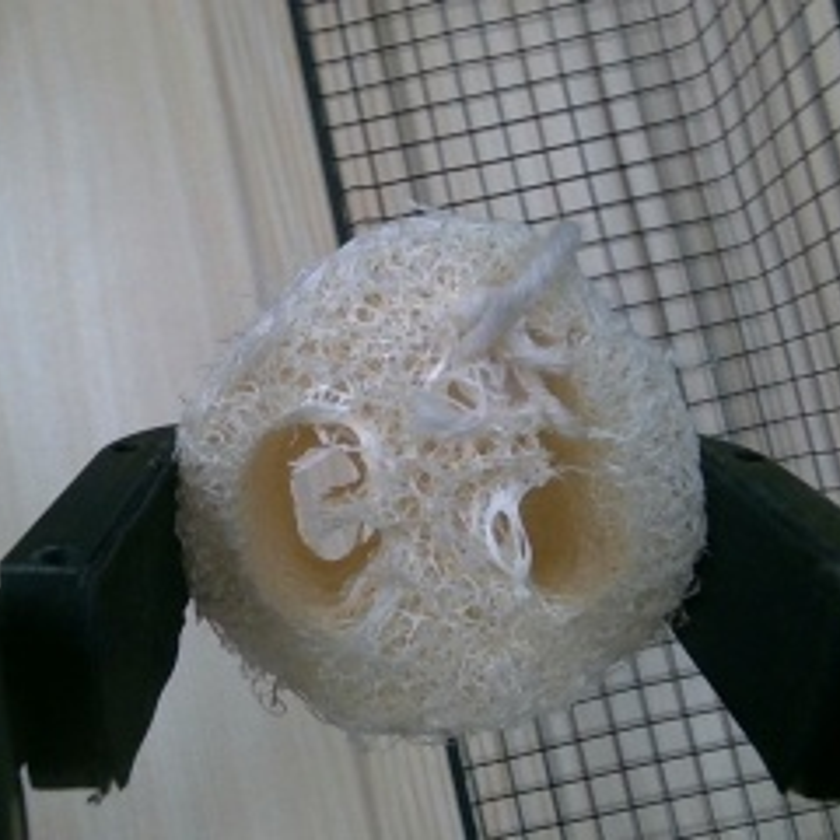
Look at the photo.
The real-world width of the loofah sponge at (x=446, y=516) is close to 53 millimeters.
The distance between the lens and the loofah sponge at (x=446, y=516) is 74 millimeters.
